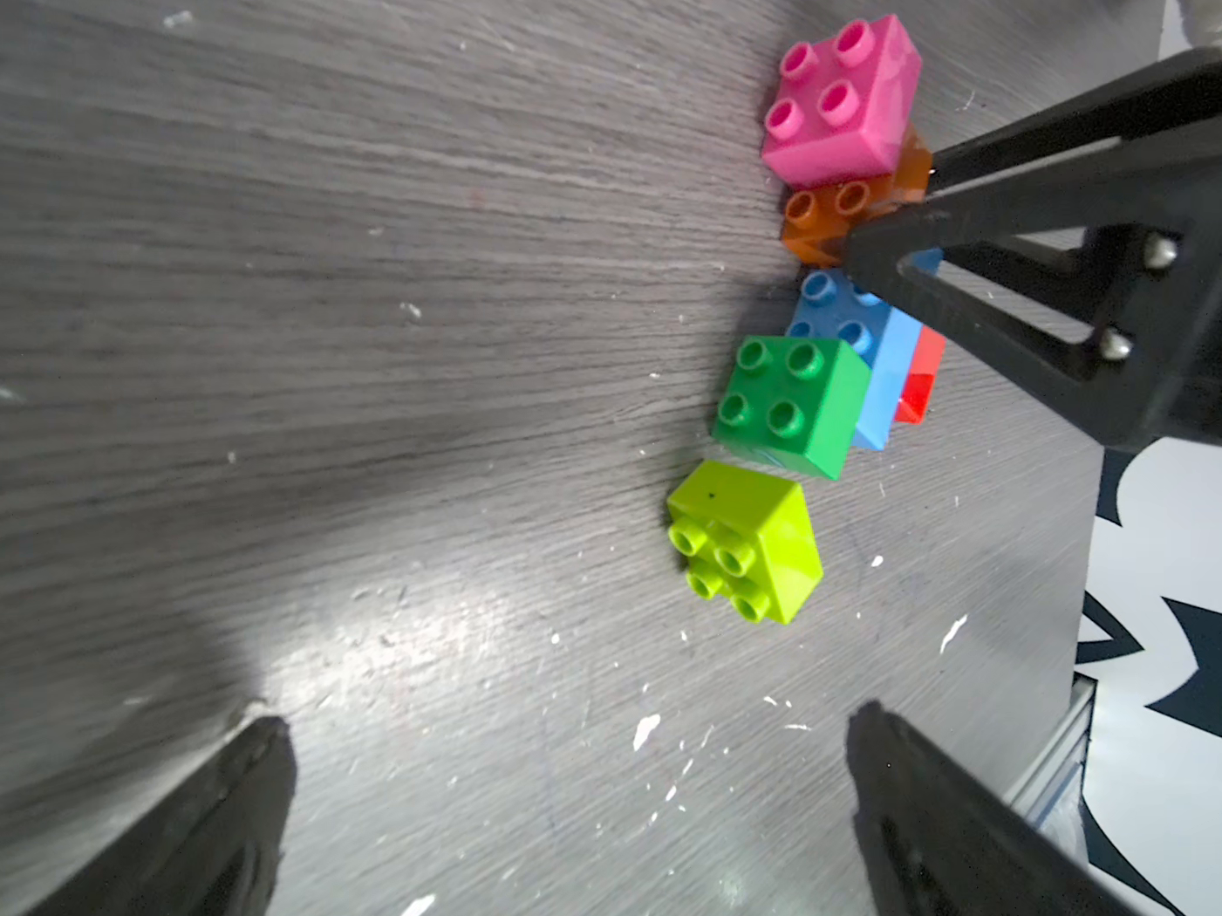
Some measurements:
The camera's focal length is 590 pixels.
Input: Tell me the width of the lime brick @ (755, 522) in the real world. Tell me briefly.
Output: Approximately 1.6 inches.
Input: The lime brick @ (755, 522) is how far from the longer blue brick @ (882, 387)? Tell me briefly.
Output: Best guess: 2.3 inches.
Input: What is the distance between the pink brick @ (840, 97) and the dark green brick @ (786, 405), measured point to point? Tell me briefly.
Output: My estimate is 3.0 inches.
